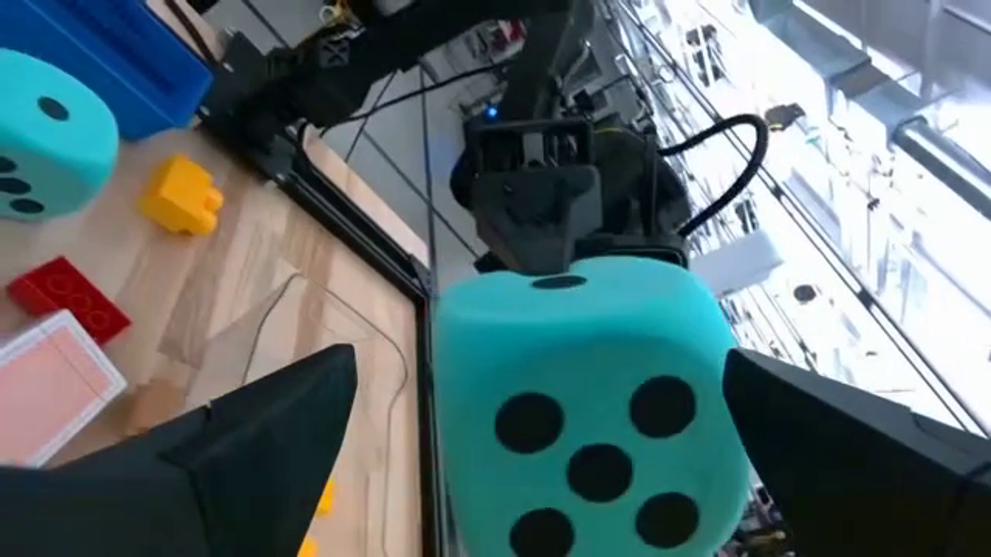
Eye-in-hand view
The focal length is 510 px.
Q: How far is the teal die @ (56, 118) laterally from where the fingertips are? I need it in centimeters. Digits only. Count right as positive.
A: -29.8
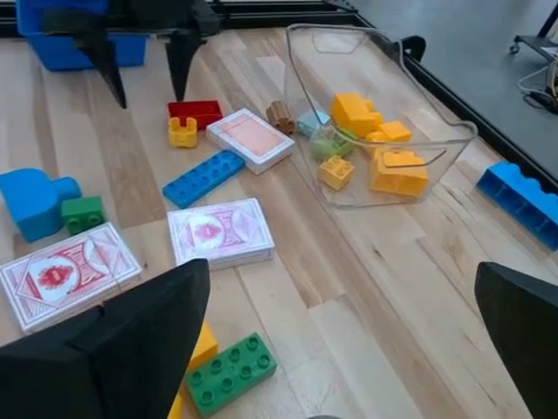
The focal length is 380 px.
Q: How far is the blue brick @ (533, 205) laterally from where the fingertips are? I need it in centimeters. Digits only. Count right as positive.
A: +26.6
